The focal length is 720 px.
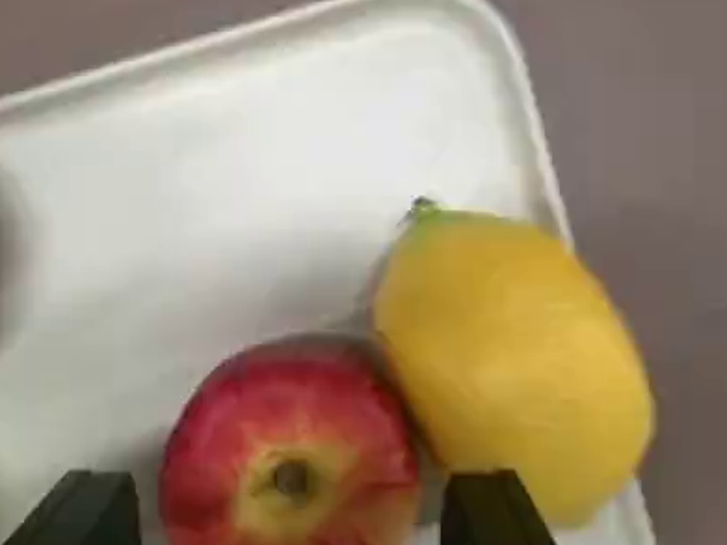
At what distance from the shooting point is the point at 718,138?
224mm

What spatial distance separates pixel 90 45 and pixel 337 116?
8.1cm

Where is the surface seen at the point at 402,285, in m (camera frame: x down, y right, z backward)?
(0.003, 0.010, -0.184)

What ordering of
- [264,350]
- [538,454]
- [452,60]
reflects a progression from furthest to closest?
[452,60]
[264,350]
[538,454]

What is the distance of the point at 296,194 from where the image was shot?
0.22 meters

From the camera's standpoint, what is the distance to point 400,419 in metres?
0.18

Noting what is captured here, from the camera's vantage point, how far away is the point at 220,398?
17.2 centimetres

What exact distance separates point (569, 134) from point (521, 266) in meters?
0.07

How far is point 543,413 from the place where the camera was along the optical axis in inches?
6.51

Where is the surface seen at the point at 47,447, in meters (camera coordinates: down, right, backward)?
(0.055, -0.100, -0.225)

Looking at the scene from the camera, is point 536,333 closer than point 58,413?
Yes

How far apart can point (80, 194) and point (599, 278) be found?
0.16 metres

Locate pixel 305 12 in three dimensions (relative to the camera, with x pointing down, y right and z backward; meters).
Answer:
(-0.078, -0.017, -0.214)

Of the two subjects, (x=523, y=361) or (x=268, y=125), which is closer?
(x=523, y=361)

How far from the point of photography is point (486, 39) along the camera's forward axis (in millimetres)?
216

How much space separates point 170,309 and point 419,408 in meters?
0.09

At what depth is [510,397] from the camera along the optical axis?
0.543 ft

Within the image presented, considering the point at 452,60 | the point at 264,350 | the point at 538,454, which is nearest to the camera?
the point at 538,454

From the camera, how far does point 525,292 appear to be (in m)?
0.17

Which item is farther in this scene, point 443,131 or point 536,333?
point 443,131

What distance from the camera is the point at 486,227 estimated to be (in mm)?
187

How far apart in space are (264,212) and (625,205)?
0.11 metres

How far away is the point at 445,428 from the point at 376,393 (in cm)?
1.8
